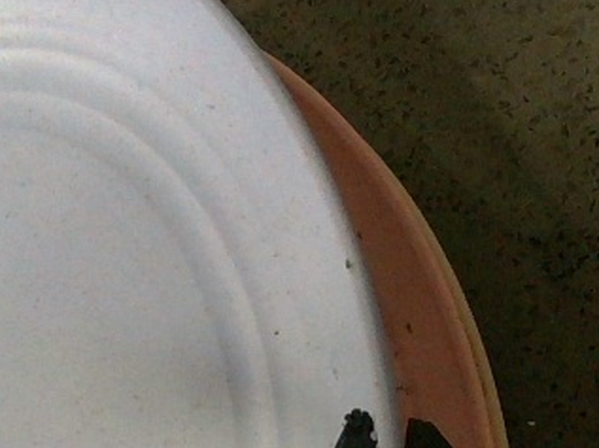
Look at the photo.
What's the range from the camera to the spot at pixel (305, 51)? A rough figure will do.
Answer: 19cm
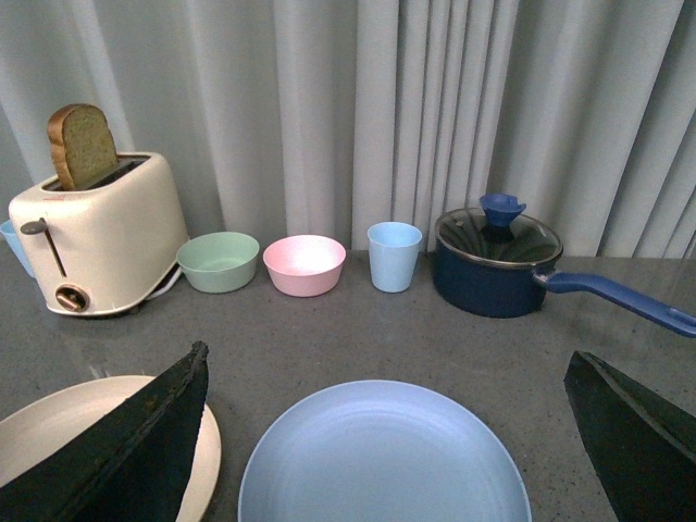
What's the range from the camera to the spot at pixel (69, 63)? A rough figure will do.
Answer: 63cm
